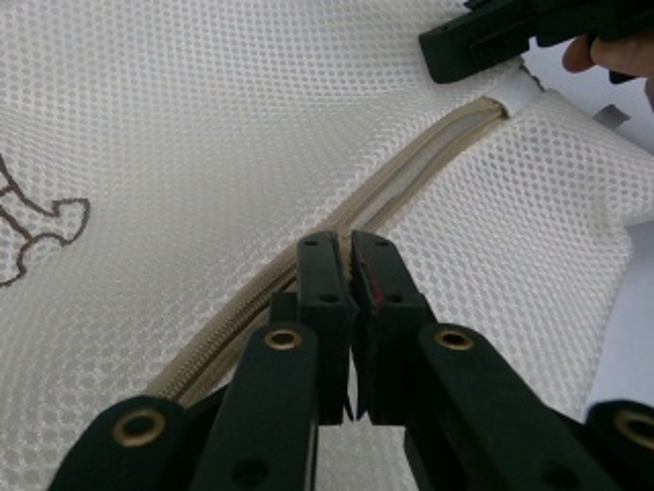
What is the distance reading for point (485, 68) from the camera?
20.9 cm

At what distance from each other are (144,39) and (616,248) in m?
0.23

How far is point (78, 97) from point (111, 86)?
15 millimetres

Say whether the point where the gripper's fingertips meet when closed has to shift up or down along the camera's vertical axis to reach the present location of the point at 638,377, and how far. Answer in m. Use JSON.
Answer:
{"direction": "down", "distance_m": 0.047}

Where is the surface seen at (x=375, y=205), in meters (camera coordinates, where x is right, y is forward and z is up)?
(0.016, 0.157, 0.014)

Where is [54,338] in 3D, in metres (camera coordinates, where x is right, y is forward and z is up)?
(-0.074, 0.115, -0.025)

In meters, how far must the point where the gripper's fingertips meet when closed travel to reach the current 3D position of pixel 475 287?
0.07

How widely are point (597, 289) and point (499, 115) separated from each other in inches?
3.25

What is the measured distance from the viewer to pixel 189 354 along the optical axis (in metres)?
0.10

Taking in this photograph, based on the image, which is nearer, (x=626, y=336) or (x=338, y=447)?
(x=338, y=447)

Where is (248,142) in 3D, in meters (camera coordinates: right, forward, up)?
(-0.035, 0.193, 0.045)

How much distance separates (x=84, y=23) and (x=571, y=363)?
0.781 ft

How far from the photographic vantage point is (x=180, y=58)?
0.20 metres

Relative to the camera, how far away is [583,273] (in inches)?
7.09

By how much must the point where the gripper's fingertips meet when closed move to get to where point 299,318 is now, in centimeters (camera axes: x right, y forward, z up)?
(-0.7, -3.5, -0.5)

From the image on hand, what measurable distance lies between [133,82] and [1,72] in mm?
52

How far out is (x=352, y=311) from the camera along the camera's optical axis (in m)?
0.08

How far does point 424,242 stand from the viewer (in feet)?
0.52

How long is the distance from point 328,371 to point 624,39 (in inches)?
7.98

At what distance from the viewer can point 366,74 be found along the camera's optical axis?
0.22m

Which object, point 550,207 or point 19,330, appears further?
point 550,207

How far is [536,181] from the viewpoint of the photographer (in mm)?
189

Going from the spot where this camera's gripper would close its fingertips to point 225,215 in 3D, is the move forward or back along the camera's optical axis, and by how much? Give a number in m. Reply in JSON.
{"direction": "forward", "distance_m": 0.048}

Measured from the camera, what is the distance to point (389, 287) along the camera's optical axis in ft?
0.27

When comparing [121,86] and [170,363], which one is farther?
[121,86]
